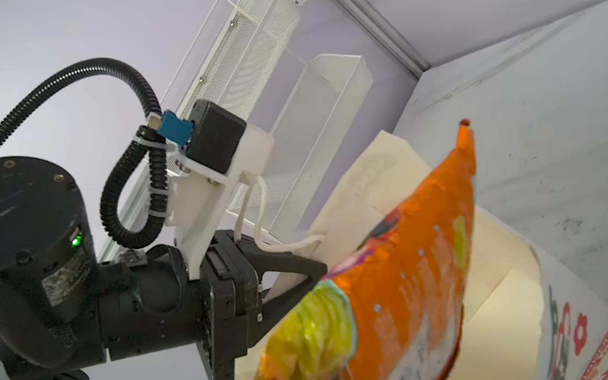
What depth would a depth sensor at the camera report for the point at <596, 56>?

Roughly 53.6 cm.

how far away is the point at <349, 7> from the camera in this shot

Roughly 82.5 cm.

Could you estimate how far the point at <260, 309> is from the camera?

Roughly 24.2 cm.

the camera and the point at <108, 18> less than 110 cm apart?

Yep.

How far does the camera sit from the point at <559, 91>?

Roughly 55.0 cm.

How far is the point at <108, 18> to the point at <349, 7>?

Roughly 47.9 cm.

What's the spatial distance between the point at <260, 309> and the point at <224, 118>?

Roughly 12.1 cm.

